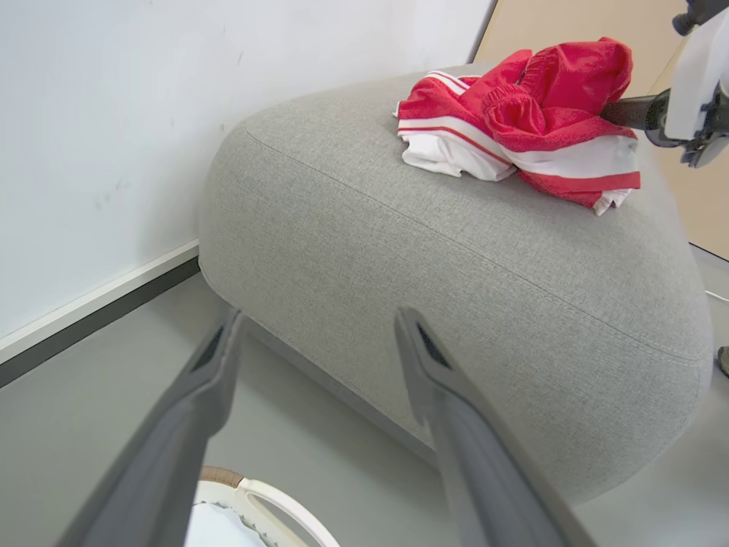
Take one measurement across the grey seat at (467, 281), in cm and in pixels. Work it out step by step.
Physical size ~ 53.0 cm
Opposite edges: (204, 186), (711, 371)
Apparent size = sqrt((711 - 204)**2 + (371 - 186)**2) = 540 px
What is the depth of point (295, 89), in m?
0.667
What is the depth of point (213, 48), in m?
0.482
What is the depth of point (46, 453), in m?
0.427
